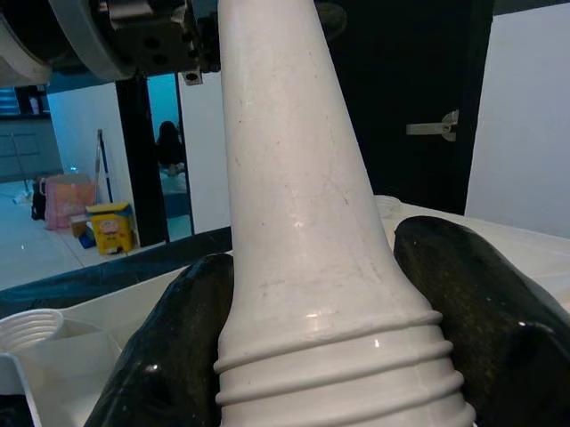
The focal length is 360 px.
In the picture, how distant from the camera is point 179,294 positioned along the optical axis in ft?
0.230

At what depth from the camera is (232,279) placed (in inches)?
3.09

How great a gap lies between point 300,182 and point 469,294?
3.7 cm

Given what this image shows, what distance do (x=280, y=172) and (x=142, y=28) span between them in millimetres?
97

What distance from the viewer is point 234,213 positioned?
0.080m

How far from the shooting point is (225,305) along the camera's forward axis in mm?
75

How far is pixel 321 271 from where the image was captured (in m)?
0.066

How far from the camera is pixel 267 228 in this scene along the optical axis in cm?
7.2

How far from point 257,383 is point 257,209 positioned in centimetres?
3.2

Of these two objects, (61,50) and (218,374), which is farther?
(61,50)

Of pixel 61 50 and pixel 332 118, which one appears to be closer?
pixel 332 118

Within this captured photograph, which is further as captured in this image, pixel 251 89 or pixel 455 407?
pixel 251 89

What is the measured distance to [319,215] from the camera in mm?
71

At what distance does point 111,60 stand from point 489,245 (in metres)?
0.141

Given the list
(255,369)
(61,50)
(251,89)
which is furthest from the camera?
(61,50)

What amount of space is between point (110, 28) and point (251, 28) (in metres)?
0.070

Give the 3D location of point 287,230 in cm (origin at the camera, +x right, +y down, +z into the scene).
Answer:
(0.0, 0.4, 7.1)

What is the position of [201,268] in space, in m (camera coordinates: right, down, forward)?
(-0.018, 0.013, 0.078)

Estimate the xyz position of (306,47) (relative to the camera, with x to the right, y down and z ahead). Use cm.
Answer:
(0.5, -3.9, 8.7)

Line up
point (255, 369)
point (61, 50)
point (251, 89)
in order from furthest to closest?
point (61, 50)
point (251, 89)
point (255, 369)

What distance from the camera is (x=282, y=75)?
0.084m

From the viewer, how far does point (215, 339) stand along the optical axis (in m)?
0.069
